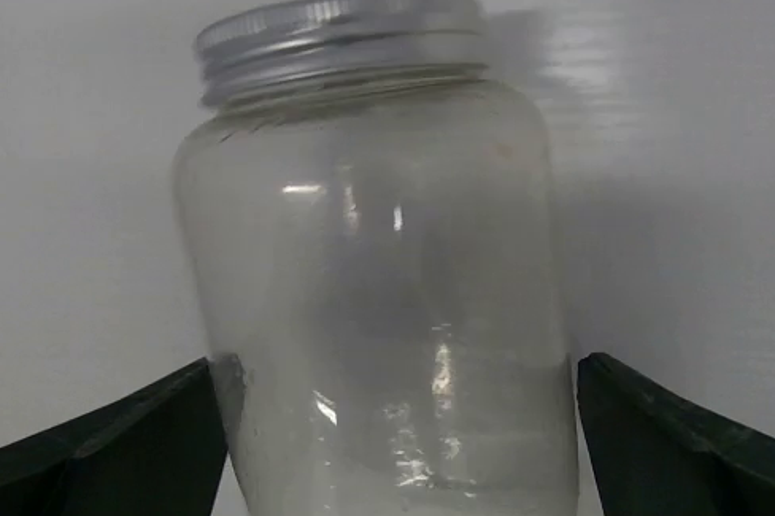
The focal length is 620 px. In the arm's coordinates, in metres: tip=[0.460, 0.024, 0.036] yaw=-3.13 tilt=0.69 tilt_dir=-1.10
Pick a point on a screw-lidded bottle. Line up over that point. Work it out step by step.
Screw-lidded bottle: at (393, 346)
Where the gripper would land: (405, 359)
Error right in the picture ≈ 0.005 m
Error up in the picture ≈ 0.011 m
Picture right, in the arm's axes = (cos(yaw), sin(yaw)) = (cos(-3.13), sin(-3.13)) = (-1.000, -0.012)
Picture up, in the arm's axes = (-sin(yaw), cos(yaw)) = (0.012, -1.000)
Move = error right × picture right + error up × picture up = 0.005 × (-1.000, -0.012) + 0.011 × (0.012, -1.000) = (-0.005, -0.011) m
New position = tip + move = (0.460, 0.024) + (-0.005, -0.011) = (0.455, 0.013) m
Distance to move = √((-0.005)² + (-0.011)²) = 0.012 m
Already lined up (within 0.02 m)? 0.012 < 0.02, so yes
